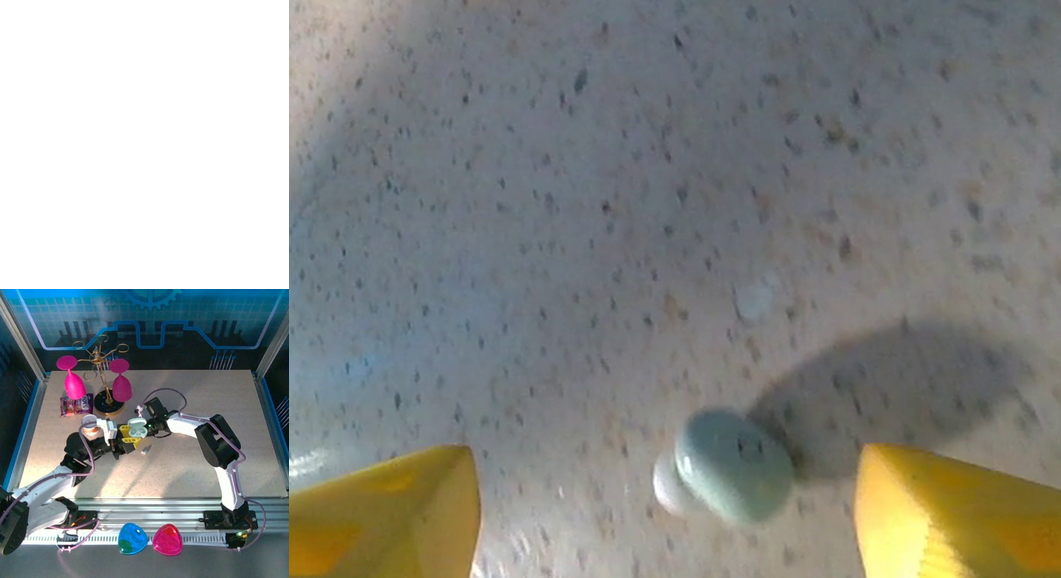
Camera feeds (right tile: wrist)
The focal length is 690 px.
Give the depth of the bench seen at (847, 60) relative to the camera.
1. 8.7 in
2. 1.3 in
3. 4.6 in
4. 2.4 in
3. 4.6 in
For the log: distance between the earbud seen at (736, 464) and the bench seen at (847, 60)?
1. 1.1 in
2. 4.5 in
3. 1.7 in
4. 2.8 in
4. 2.8 in
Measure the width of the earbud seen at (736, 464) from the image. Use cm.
1.7 cm.
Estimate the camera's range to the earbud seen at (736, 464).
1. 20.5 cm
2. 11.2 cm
2. 11.2 cm
